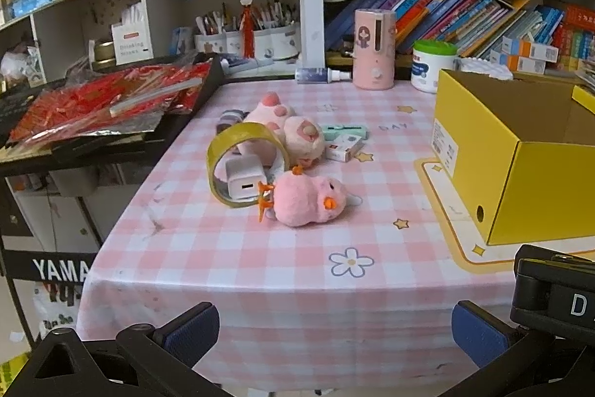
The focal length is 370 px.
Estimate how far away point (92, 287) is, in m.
0.316
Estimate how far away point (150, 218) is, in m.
0.390
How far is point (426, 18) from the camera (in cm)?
78.4
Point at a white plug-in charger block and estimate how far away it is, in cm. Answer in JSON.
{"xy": [244, 180], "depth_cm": 39.7}
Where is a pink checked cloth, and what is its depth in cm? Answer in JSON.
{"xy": [286, 271], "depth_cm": 33.1}
